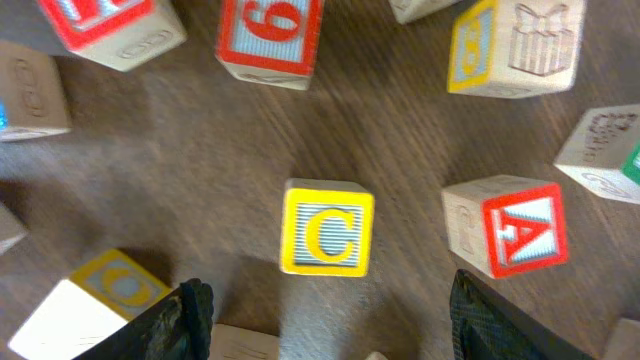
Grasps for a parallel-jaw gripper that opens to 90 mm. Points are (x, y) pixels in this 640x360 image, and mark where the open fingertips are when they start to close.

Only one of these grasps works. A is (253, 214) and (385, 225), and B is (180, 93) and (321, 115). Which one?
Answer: A

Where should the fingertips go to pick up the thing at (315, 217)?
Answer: [[255, 215], [381, 218]]

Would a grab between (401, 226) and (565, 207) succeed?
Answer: Yes

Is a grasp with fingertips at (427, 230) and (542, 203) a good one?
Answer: Yes

